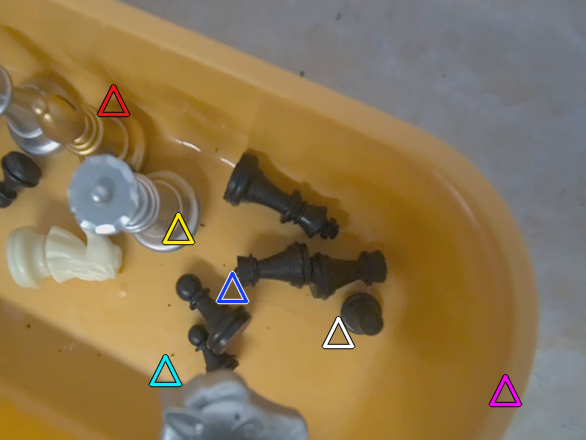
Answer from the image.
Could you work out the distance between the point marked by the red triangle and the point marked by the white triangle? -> 131 mm
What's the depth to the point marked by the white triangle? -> 162 mm
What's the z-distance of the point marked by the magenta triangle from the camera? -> 102 mm
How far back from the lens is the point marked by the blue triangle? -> 160 mm
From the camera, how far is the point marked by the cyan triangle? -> 159 mm
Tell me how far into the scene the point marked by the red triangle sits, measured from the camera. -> 151 mm
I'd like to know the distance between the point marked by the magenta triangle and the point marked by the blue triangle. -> 99 mm
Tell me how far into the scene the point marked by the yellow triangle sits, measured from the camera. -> 145 mm
